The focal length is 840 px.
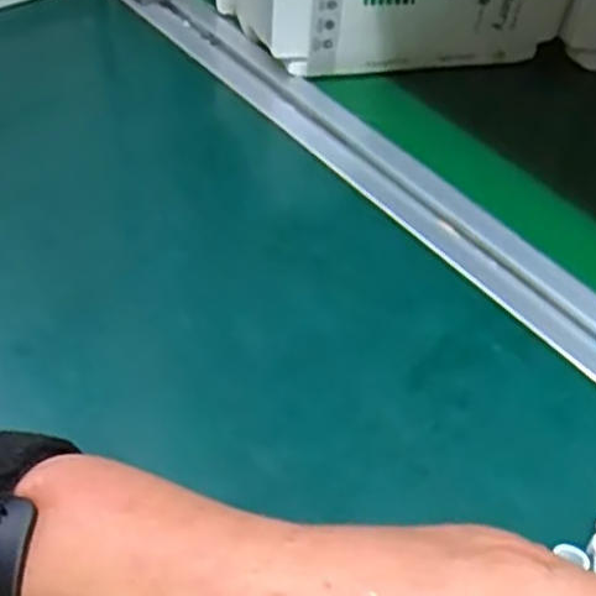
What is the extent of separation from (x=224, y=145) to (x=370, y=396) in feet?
0.646

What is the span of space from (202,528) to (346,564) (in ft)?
0.115

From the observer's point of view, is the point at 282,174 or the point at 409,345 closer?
the point at 409,345

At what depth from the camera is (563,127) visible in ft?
1.790

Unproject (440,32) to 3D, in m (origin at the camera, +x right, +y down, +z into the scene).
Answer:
(0.082, -0.148, 0.498)

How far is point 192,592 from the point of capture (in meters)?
0.180

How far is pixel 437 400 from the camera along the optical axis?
12.71 inches

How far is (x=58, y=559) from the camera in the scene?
0.190 meters

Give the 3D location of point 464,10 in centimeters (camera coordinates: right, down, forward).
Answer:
(9.3, -15.8, 49.2)

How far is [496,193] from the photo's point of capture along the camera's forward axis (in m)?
0.460

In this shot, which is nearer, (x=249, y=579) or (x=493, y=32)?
(x=249, y=579)

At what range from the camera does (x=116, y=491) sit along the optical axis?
20.0 cm

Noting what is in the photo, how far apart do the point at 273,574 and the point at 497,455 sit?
0.153 metres

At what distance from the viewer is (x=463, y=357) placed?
1.113ft

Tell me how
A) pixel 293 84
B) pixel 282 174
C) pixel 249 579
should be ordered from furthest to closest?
pixel 293 84
pixel 282 174
pixel 249 579

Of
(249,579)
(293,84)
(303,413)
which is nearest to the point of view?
(249,579)

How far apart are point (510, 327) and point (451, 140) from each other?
156mm

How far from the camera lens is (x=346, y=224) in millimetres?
399

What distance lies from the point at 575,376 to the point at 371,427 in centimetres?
9.0

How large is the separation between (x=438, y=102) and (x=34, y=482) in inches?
15.43

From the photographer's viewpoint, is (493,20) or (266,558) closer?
(266,558)

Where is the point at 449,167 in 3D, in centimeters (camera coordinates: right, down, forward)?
(8.3, -7.0, 47.1)

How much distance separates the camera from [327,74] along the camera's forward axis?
50.2 cm
